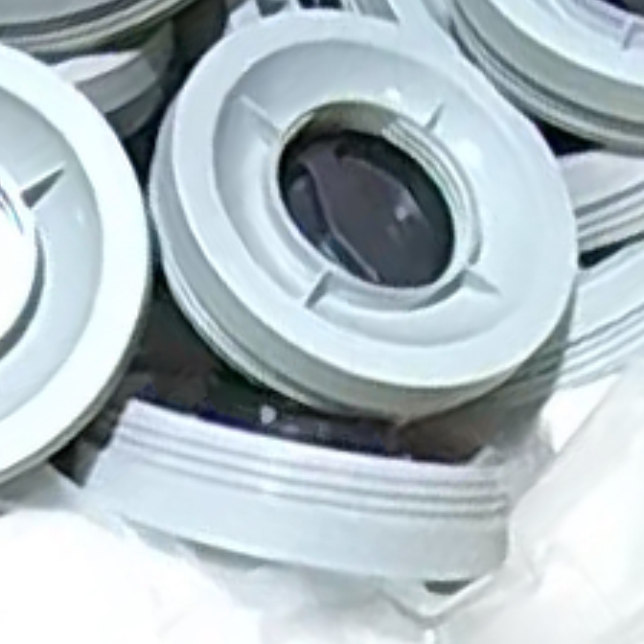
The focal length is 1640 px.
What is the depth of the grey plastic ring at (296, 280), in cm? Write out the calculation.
Edge pixels: (151, 214), (574, 214)
Real span ≈ 13.3 cm
Span in the image = 574 − 151 = 423 px
Depth = focal length × real span / span in the image = 1640 × 13.3 / 423 = 51.6 cm
